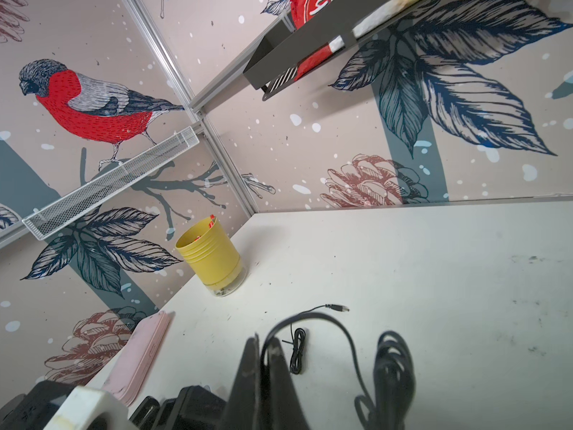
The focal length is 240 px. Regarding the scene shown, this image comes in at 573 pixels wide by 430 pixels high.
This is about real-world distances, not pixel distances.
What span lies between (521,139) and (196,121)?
2.656 ft

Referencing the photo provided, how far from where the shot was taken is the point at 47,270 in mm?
540

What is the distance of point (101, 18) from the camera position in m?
0.62

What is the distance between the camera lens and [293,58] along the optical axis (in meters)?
0.37

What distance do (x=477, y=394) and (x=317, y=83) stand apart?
542 mm

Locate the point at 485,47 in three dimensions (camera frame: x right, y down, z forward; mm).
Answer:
(291, -231, 383)

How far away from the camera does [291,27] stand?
17.68 inches

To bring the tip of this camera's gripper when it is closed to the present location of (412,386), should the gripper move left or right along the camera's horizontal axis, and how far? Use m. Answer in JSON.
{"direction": "right", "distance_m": 0.148}

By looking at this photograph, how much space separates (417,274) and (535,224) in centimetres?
16.9

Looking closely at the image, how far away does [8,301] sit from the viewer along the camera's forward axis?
1.616 feet

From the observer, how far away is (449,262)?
39.0cm

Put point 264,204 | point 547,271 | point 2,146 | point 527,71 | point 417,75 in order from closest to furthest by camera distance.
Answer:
point 547,271 → point 527,71 → point 417,75 → point 2,146 → point 264,204

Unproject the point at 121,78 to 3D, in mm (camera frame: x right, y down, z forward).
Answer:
(-482, -375, 656)

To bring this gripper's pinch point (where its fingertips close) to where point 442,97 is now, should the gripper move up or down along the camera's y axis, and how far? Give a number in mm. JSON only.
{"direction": "up", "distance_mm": 240}

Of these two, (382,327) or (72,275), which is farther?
(72,275)

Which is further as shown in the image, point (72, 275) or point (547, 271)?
point (72, 275)

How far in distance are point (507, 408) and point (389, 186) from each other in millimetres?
416

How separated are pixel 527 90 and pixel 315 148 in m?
0.38

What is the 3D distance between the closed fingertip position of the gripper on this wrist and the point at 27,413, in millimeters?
122

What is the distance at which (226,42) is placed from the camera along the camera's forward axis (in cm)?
61.0

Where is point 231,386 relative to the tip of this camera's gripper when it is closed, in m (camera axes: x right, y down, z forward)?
(-0.078, 0.203, 0.283)

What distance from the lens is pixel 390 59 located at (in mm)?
455

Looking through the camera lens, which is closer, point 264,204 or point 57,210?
point 57,210

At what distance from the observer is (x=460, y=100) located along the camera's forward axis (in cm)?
43.5

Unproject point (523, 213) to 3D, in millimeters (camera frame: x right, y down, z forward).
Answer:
(356, -3, 405)

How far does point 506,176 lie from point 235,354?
21.69 inches

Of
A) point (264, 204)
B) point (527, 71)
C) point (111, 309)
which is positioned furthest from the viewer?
point (264, 204)
